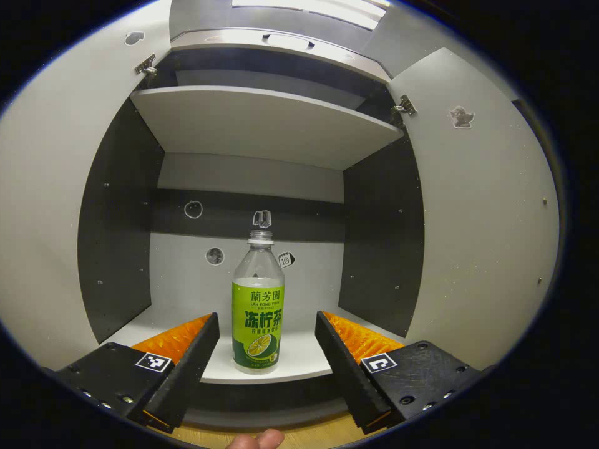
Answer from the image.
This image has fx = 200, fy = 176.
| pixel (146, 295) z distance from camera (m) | 0.31 |
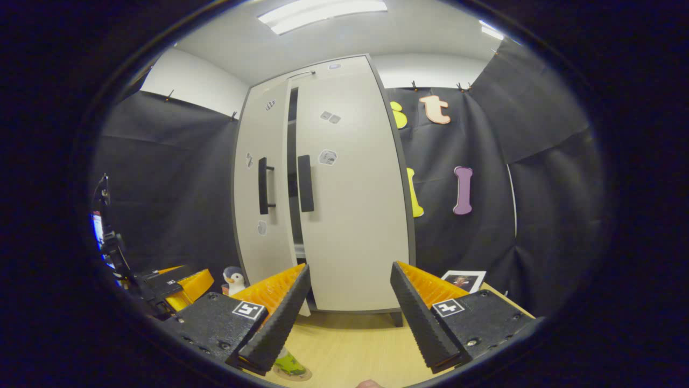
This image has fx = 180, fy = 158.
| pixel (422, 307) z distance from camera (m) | 0.07 |
